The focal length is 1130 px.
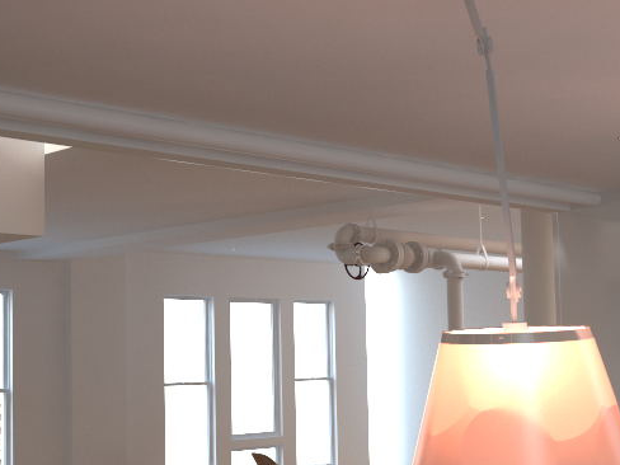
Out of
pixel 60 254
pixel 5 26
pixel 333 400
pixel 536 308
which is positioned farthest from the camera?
pixel 333 400

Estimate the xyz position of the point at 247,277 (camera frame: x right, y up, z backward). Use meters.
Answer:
(-0.75, -0.54, -13.46)

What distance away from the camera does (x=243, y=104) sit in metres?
3.37

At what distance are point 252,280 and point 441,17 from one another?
11.1 metres

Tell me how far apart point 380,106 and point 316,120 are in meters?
0.26

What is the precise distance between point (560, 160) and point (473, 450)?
3.02m

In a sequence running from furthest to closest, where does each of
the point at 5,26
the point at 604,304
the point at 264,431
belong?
1. the point at 264,431
2. the point at 604,304
3. the point at 5,26

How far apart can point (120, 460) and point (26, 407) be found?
1.23 m

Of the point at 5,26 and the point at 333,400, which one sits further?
the point at 333,400

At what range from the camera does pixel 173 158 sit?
12.4ft

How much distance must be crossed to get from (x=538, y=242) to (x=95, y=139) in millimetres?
4134

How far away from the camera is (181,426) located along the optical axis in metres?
12.6

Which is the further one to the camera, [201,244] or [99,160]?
[201,244]

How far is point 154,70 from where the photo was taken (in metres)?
2.95

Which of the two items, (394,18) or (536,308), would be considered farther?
(536,308)

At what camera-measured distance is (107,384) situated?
11.7m

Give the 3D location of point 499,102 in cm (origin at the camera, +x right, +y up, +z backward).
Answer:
(57, 39, -343)

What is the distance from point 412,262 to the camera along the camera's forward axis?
7483 mm

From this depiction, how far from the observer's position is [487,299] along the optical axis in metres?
14.1

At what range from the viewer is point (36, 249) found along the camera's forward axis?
35.6 feet

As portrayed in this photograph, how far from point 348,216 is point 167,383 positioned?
5014 mm

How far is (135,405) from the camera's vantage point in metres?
12.1

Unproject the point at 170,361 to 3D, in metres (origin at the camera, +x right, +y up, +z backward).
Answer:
(-1.57, -1.46, -12.65)
